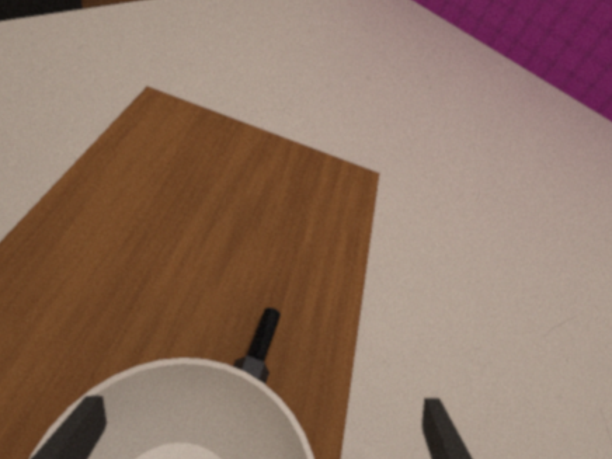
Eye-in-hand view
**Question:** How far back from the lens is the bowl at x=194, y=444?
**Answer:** 9 inches

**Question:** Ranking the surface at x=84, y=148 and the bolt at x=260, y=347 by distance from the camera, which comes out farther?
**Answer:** the surface at x=84, y=148

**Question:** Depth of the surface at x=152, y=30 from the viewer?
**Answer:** 19 inches

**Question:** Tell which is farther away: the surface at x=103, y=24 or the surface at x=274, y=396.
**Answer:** the surface at x=103, y=24

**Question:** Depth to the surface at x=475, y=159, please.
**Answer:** 20 inches

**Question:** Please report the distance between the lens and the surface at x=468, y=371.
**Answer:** 12 inches

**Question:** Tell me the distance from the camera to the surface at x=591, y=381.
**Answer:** 13 inches

